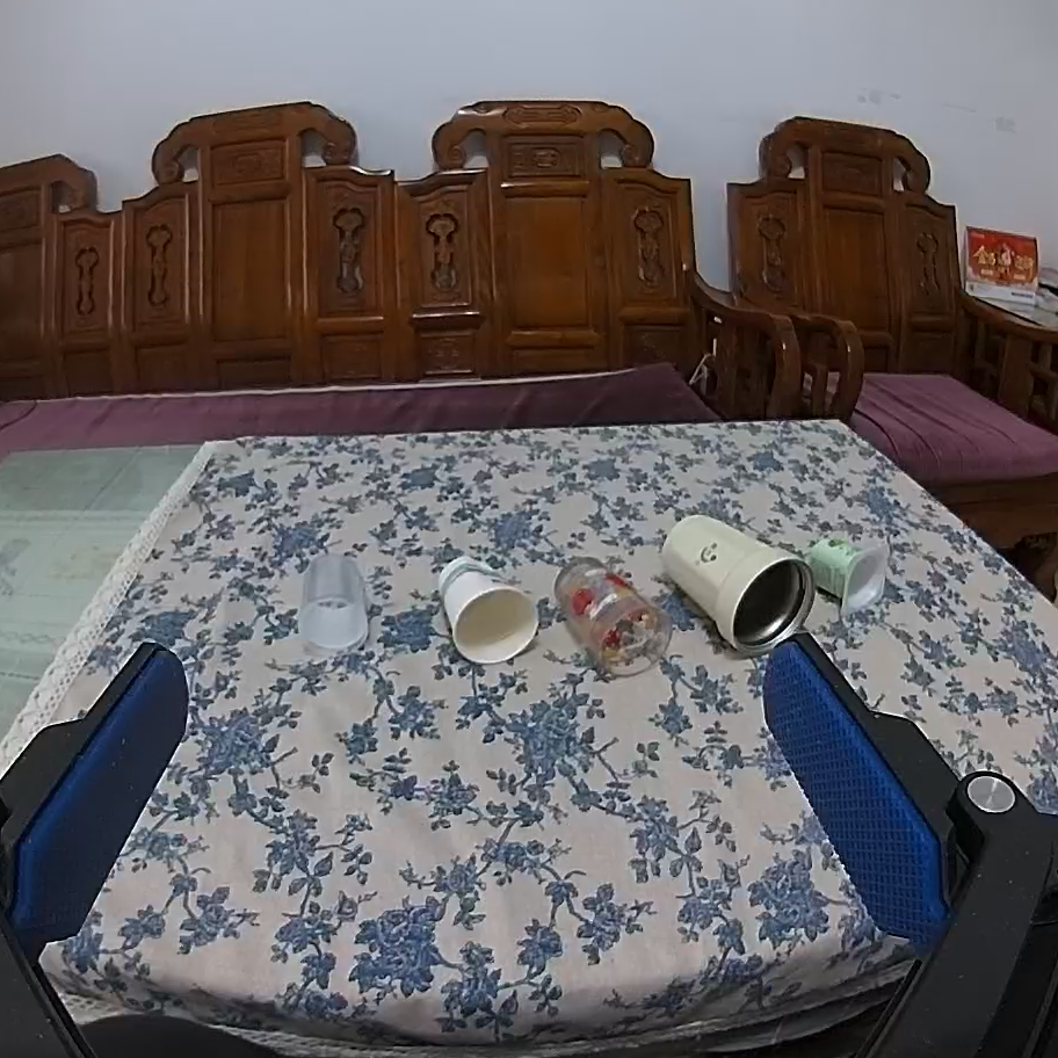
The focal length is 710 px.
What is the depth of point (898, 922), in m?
0.062
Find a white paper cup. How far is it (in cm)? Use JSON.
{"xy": [486, 610], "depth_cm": 56.2}
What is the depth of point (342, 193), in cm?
160.4
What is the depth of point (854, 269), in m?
1.623
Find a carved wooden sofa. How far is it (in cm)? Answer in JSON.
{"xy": [362, 306], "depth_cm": 164.1}
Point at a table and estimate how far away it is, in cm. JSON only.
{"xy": [37, 562], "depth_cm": 71.3}
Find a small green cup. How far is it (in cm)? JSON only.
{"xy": [849, 567], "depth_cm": 58.5}
